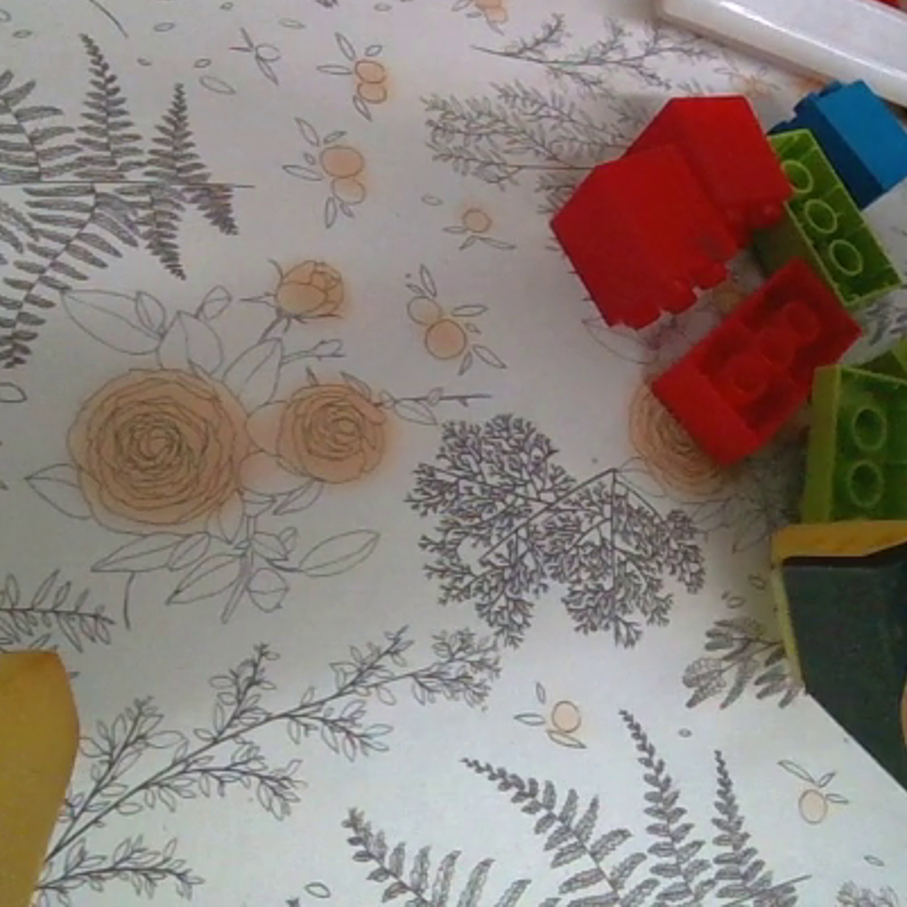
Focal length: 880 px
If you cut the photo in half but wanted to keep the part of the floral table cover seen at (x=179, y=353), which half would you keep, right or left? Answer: Left.
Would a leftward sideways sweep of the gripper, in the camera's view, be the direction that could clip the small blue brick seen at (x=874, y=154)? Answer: No.
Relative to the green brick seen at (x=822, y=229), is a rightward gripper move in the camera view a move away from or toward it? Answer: Toward.
